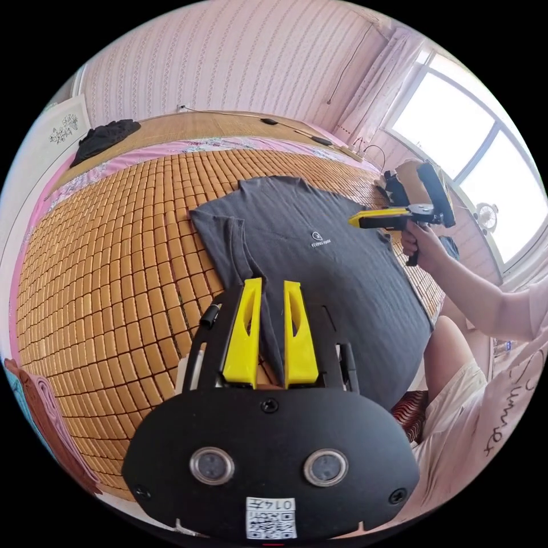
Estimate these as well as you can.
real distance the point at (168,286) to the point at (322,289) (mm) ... 353
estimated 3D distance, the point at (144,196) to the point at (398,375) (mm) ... 947
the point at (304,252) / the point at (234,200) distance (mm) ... 262
